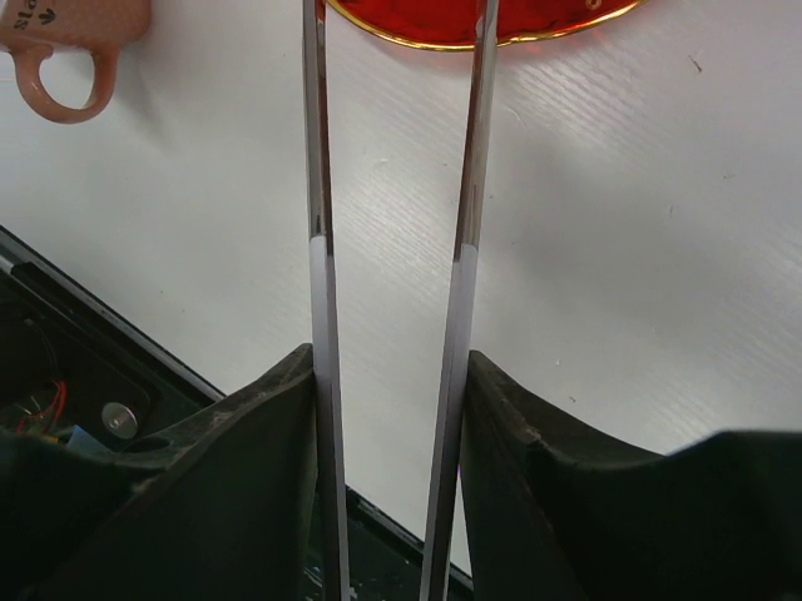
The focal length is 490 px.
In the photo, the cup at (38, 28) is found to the left of the gripper.
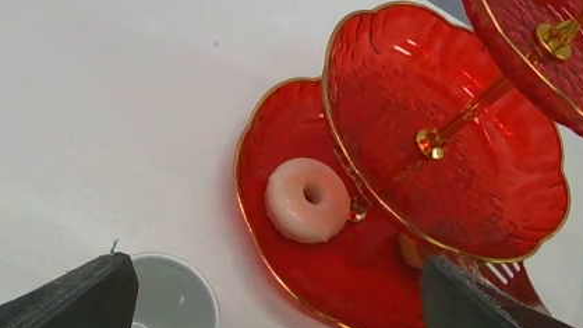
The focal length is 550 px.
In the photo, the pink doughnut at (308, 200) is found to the right of the gripper.
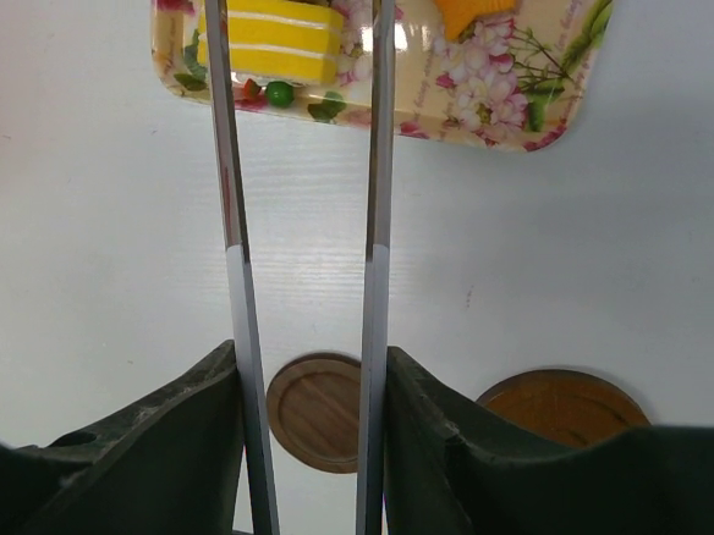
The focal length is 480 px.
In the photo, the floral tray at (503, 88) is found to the right of the gripper.
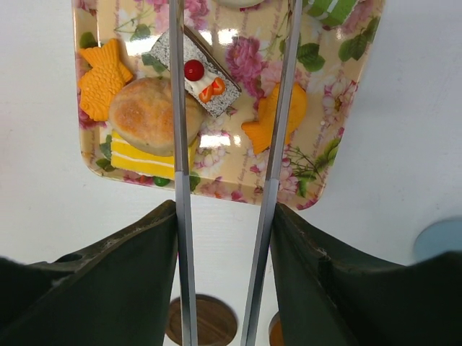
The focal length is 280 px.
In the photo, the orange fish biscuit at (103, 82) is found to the left of the gripper.
